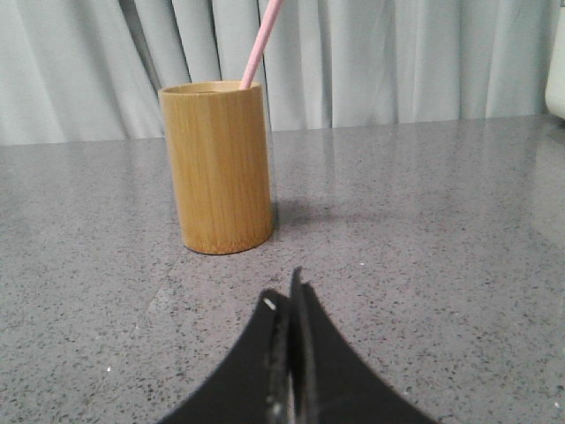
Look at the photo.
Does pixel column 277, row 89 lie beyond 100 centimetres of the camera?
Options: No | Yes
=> No
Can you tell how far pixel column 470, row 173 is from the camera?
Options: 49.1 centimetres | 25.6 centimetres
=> 49.1 centimetres
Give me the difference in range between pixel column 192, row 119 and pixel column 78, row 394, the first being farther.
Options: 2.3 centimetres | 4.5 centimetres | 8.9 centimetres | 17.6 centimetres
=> 8.9 centimetres
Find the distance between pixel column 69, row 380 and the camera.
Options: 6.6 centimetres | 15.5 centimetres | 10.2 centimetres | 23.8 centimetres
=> 23.8 centimetres
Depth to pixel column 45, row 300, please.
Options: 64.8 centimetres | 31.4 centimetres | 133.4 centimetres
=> 31.4 centimetres
